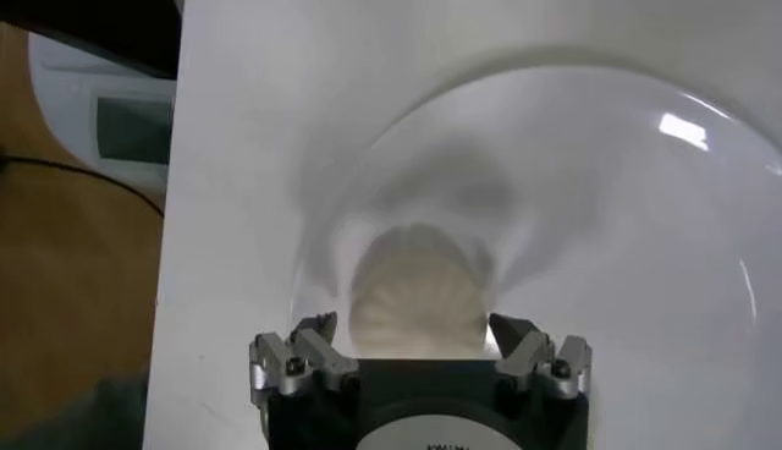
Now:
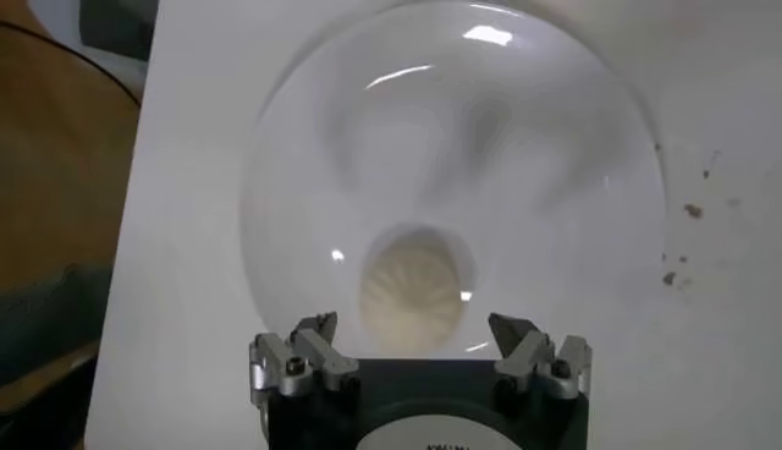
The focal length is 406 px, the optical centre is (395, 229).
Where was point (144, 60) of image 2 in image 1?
[164, 162]
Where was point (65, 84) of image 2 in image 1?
[88, 195]
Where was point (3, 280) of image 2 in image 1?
[36, 403]
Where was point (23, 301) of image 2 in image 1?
[55, 432]
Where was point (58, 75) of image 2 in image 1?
[81, 187]
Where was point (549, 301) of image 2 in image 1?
[703, 419]
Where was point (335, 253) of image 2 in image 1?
hidden
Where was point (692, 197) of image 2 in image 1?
out of view
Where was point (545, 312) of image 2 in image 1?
[701, 434]
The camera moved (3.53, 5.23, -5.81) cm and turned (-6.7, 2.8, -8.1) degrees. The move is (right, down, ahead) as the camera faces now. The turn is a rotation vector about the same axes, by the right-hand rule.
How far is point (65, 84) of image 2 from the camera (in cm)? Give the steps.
Same point in image 1: (88, 195)
Lens distortion: small
Without the rotation = (88, 195) rotated by (6.7, -2.8, 8.1) degrees = (60, 97)
Parallax in y = 97 - 84 = 13 px
Pixels from centre = 97 - 229 = -132 px
Depth = (focal length * move down - pixels from centre * move ahead) / parallax = (406 * 5.23 - (-132) * (-5.81)) / 13 = (2123.38 - 766.92) / 13 = 1356.46 / 13 = 104.3 cm
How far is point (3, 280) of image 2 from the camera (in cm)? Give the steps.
Same point in image 1: (36, 403)
Lens distortion: small
Without the rotation = (36, 403) rotated by (6.7, -2.8, 8.1) degrees = (-5, 303)
Parallax in y = 303 - 280 = 23 px
Pixels from centre = 303 - 229 = 74 px
Depth = (focal length * move down - pixels from centre * move ahead) / parallax = (406 * 5.23 - 74 * (-5.81)) / 23 = (2123.38 - (-429.94)) / 23 = 2553.32 / 23 = 111.0 cm
